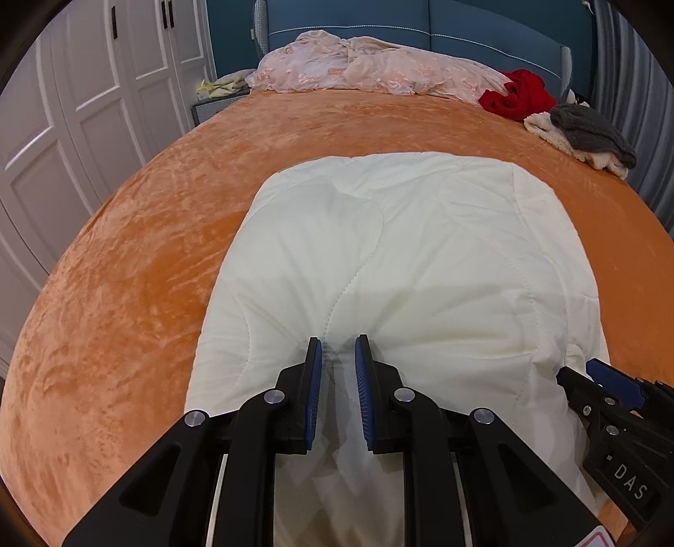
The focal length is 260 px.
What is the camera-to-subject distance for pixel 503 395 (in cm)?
9.5

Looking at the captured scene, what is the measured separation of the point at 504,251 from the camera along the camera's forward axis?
125 mm

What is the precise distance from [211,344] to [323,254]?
78mm

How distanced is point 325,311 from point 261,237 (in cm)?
6.4

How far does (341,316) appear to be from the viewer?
0.410 ft

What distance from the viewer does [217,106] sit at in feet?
3.797

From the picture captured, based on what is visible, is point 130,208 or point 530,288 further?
point 130,208

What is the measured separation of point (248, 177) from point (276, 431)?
0.357 m

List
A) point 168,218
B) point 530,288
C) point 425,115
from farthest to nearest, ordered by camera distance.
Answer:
point 425,115 → point 168,218 → point 530,288

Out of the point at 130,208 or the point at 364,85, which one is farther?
the point at 364,85

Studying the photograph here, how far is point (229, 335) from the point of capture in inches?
4.95

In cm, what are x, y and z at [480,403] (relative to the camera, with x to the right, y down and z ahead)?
(6.4, 5.4, 9.6)

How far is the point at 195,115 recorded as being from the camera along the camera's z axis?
120.5cm

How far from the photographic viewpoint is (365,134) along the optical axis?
17.44 inches

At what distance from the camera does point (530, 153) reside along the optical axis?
1.478ft

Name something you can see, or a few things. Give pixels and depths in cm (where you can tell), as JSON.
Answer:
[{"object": "pink lace bedspread", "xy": [371, 67]}, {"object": "cream quilted padded garment", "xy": [400, 261], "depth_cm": 13.0}, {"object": "blue headboard", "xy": [463, 25]}, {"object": "orange bed cover", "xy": [126, 261], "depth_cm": 24.0}, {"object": "red garment", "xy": [518, 95], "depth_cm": 66.3}]

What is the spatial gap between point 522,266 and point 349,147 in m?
0.360

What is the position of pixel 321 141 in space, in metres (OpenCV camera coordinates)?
(-0.031, -0.255, 0.422)
